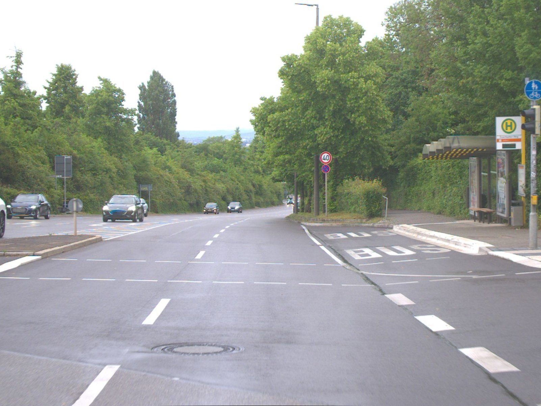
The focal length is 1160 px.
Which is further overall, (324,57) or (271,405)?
(324,57)

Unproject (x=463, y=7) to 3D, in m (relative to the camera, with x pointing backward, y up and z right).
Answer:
(-39.79, 6.65, 6.62)

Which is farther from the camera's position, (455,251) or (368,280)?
(455,251)

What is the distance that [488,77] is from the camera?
3475cm

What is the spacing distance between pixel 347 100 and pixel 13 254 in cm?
3478

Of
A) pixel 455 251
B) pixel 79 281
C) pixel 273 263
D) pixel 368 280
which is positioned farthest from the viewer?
pixel 455 251

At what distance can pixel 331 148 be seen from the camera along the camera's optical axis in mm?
57957

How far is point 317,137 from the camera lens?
57815 millimetres

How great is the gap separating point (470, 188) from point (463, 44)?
9334 mm

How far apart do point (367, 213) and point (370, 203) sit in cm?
67

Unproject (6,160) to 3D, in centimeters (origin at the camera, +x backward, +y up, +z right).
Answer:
(-7509, 277, -1714)

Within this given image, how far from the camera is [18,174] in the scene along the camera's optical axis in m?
76.7

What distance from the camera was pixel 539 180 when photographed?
1314 inches

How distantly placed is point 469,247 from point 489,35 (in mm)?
9106

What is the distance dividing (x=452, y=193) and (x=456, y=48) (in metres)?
11.5

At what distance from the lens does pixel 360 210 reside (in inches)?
2138

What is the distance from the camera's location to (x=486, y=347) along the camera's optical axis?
450 inches

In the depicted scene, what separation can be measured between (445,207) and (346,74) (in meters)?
11.9

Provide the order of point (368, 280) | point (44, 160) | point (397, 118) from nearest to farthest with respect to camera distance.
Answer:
point (368, 280)
point (397, 118)
point (44, 160)

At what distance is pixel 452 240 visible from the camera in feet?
98.8

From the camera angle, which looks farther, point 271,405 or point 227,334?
point 227,334

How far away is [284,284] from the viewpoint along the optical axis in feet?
61.5

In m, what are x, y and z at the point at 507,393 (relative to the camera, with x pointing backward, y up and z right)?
(-8.94, -1.46, 1.82)
